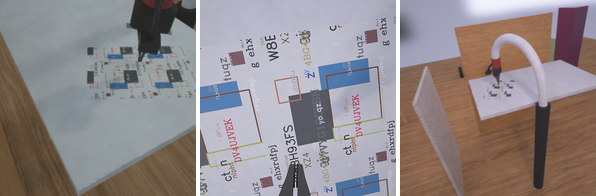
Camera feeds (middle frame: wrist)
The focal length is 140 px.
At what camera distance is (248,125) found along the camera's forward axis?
0.130 meters

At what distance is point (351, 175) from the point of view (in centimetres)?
14.7

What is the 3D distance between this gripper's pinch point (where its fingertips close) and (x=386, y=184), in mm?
116

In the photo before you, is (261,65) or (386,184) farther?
(386,184)

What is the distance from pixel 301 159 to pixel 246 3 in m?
0.146

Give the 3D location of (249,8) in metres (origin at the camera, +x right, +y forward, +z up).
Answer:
(-0.039, 0.116, 0.073)

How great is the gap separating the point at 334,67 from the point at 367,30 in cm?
4.4

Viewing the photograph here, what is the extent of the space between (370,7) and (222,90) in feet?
0.486

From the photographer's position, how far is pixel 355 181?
14.8 cm

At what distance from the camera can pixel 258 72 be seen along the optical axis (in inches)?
4.88

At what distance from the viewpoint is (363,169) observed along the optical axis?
0.481 feet

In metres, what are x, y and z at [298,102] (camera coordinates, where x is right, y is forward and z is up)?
(0.001, 0.131, -0.004)

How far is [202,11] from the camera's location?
0.114 metres

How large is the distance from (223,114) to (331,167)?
116 millimetres

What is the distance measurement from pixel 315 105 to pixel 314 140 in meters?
0.035

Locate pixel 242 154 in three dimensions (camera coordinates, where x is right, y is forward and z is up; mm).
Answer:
(-52, 134, -53)

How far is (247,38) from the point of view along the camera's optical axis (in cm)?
11.9

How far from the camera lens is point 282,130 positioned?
133 millimetres

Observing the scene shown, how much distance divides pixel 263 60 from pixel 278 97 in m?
0.035

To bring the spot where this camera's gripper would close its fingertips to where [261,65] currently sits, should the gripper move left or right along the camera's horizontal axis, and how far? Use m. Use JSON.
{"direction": "left", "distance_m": 0.031}

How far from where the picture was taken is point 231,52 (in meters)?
0.120
